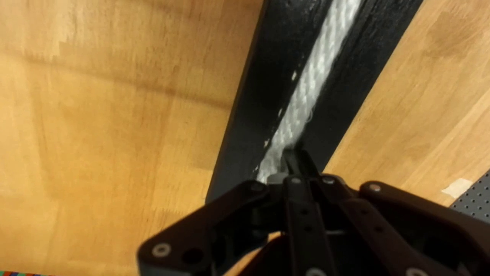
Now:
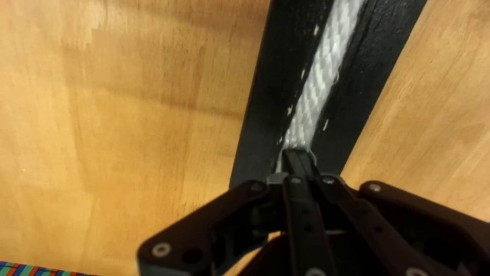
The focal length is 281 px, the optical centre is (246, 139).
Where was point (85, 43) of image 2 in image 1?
[51, 55]
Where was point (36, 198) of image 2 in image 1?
out of view
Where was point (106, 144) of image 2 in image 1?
[74, 153]
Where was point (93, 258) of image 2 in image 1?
[57, 261]
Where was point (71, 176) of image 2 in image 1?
[34, 183]
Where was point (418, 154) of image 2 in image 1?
[374, 168]
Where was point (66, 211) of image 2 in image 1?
[29, 216]
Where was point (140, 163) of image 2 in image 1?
[109, 172]
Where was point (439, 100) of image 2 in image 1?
[393, 123]
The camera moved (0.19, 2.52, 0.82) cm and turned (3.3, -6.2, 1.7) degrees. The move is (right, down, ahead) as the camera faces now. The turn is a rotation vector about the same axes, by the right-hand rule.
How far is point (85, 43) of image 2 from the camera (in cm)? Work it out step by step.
In image 1: (51, 55)
Lens distortion: small
Without the rotation = (51, 55) rotated by (-3.3, 6.2, -1.7) degrees = (93, 82)
Shift in y = 82 - 43 = 39 px
Pixels from centre = 82 - 139 = -57 px
Depth = (focal length * move down - pixels from centre * move ahead) / shift = (281 * 2.52 - (-57) * 0.82) / 39 = (708.12 - (-46.74)) / 39 = 754.86 / 39 = 19.4 cm
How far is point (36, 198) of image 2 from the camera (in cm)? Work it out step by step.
In image 1: out of view, so can't triangulate
Depth ~ 27.1 cm
